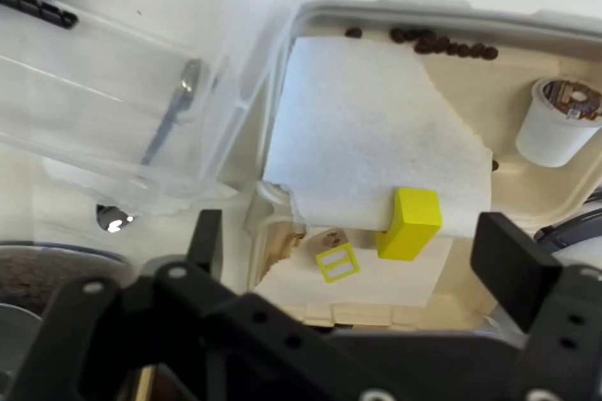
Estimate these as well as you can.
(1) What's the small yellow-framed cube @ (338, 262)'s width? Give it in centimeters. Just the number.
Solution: 3.3
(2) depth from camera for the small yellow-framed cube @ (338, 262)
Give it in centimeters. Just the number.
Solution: 41.7
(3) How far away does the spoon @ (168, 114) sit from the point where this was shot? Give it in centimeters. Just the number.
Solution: 34.1
